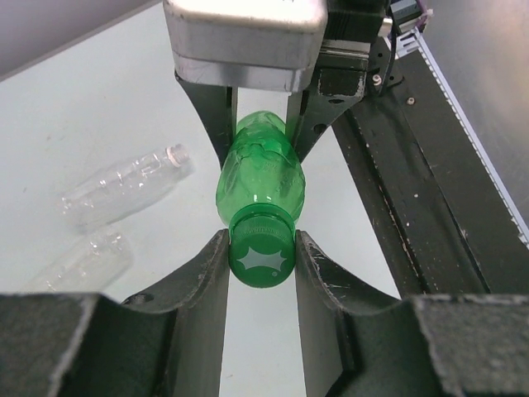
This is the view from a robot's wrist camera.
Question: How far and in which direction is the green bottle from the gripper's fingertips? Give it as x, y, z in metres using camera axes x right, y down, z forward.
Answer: [-0.001, -0.027, 0.020]

